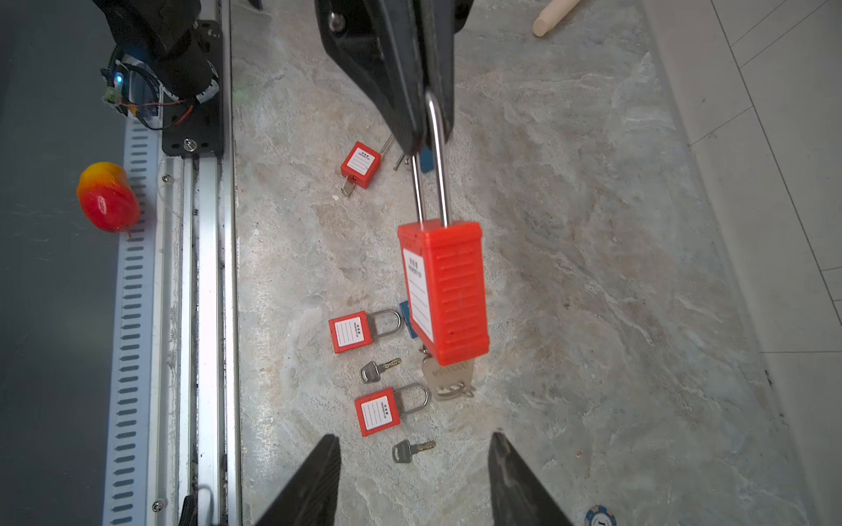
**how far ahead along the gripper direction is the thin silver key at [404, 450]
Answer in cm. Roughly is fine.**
~17 cm

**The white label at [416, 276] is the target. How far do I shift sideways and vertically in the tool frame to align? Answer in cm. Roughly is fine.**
Right by 1 cm, then up by 4 cm

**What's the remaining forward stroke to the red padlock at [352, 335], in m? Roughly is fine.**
~0.23 m

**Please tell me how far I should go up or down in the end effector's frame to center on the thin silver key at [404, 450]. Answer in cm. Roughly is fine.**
Down by 24 cm

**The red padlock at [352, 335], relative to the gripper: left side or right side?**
Left

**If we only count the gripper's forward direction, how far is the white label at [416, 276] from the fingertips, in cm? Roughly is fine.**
~3 cm

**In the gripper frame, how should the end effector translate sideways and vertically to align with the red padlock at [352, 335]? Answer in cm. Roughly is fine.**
Left by 6 cm, then down by 12 cm

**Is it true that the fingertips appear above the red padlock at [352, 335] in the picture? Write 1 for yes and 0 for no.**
0

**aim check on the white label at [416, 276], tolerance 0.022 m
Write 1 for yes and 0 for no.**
0

